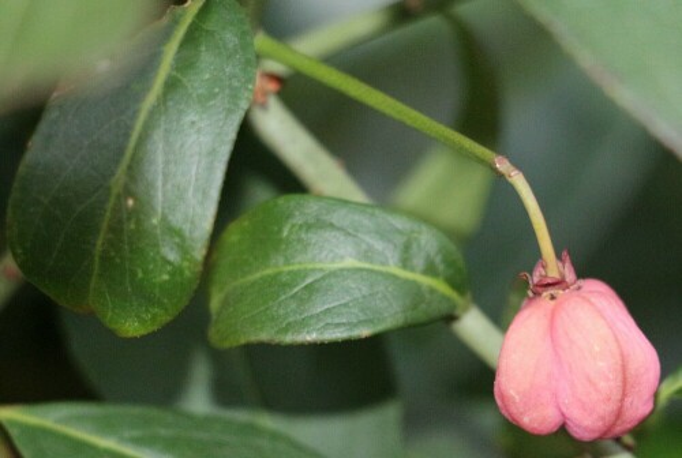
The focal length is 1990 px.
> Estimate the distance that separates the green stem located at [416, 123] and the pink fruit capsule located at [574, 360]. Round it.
About 1 inch
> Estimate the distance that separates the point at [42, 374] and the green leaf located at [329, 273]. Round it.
About 3 inches
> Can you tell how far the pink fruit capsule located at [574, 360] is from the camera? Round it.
About 6 inches
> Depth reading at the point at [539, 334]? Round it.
About 6 inches
